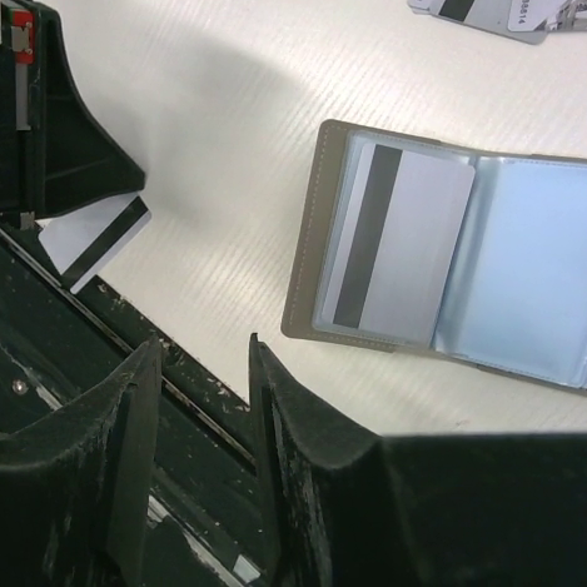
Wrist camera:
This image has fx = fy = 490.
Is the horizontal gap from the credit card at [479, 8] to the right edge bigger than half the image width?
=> no
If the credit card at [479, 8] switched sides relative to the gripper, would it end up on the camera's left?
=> yes
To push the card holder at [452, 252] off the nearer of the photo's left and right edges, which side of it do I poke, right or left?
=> left
